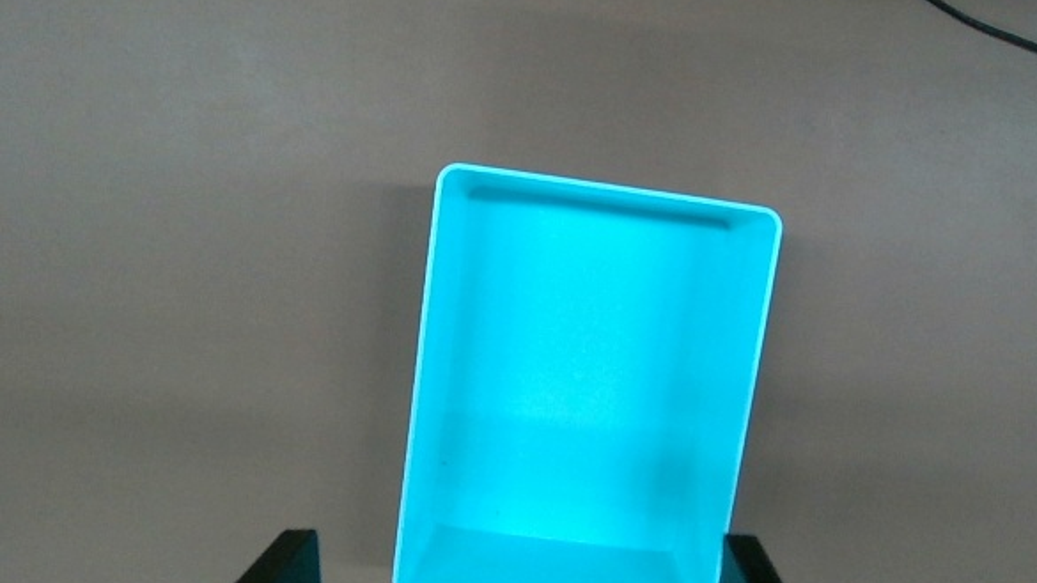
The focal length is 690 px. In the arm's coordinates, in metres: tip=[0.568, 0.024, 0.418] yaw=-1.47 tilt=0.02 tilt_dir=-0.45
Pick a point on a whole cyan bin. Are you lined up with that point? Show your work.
Whole cyan bin: pixel (596, 312)
Spot straight below the gripper: (549, 321)
Offset right in the image ≈ 0.040 m
Offset up in the image ≈ 0.007 m
Image right, in the arm's axes = (cos(yaw), sin(yaw)) = (cos(-1.47), sin(-1.47)) = (0.101, -0.995)
Image up, in the arm's axes = (-sin(yaw), cos(yaw)) = (0.995, 0.101)
Move = offset right * image right + offset up * image up = 0.040 * (0.101, -0.995) + 0.007 * (0.995, 0.101) = (0.011, -0.039) m
Target = tip + move = (0.568, 0.024) + (0.011, -0.039) = (0.579, -0.015) m
Length of the move = sqrt(0.011^2 + (-0.039)^2) = 0.041 m
Lined up (within 0.02 m)? 0.041 >= 0.02, so no
